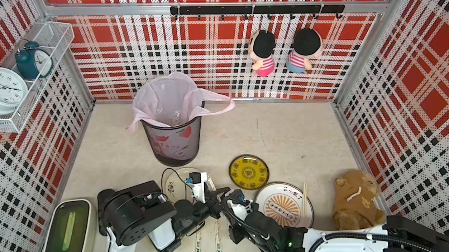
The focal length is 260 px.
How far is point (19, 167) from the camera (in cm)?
81.0
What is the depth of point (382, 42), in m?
0.98
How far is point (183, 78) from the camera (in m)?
0.92
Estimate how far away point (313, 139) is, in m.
1.10
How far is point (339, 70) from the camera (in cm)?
115.9
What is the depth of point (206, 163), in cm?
103.2
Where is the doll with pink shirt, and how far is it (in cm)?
(262, 44), 96.2 cm
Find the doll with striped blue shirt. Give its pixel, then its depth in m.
(307, 45), 0.939 m
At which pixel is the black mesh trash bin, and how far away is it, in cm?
(173, 146), 89.1 cm
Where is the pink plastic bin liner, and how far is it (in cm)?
(175, 99), 98.7 cm
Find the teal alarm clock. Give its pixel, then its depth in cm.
(33, 63), 72.2 cm
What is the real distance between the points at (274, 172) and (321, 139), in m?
0.27
